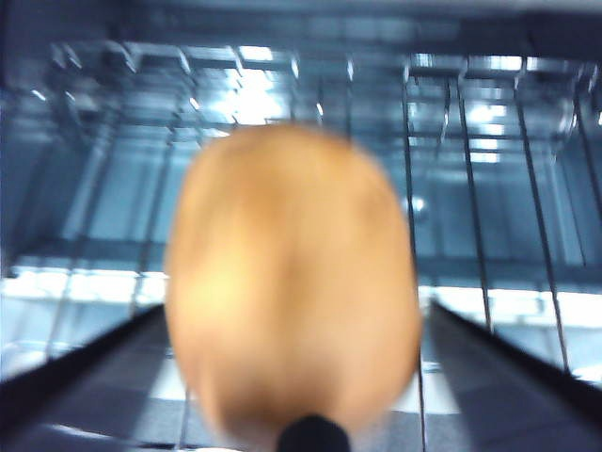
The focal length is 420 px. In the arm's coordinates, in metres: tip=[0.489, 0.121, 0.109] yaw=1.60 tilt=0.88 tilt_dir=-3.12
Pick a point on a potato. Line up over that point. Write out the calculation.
Potato: at (293, 283)
Where the gripper would land: (308, 306)
Offset right in the image ≈ -0.004 m
Offset up in the image ≈ -0.013 m (measured parallel to the ground, though from here the point appears above the landing spot)
Image right, in the arm's axes = (cos(yaw), sin(yaw)) = (cos(1.60), sin(1.60)) = (-0.029, 1.000)
Image up, in the arm's axes = (-sin(yaw), cos(yaw)) = (-1.000, -0.029)
Move = offset right * image right + offset up * image up = -0.004 * (-0.029, 1.000) + (-0.013) * (-1.000, -0.029) = (0.013, -0.004) m
Target = tip + move = (0.489, 0.121) + (0.013, -0.004) = (0.502, 0.117) m
Distance to move = sqrt(0.013^2 + (-0.004)^2) = 0.014 m
Lined up to begin with (within 0.02 m)? 0.014 < 0.02, so yes
